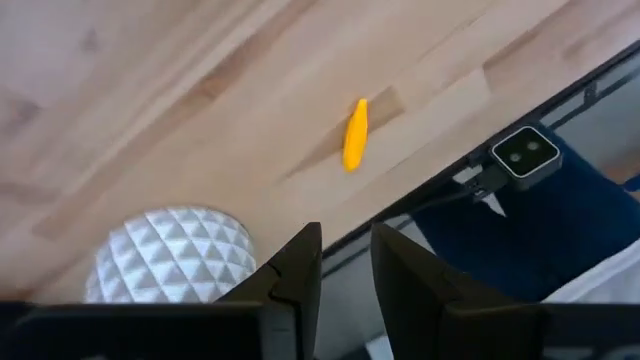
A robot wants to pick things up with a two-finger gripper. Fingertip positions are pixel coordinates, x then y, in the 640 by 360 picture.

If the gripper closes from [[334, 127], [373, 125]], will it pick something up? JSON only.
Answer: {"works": true}

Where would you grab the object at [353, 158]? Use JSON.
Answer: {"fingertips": [[331, 134], [373, 131]]}

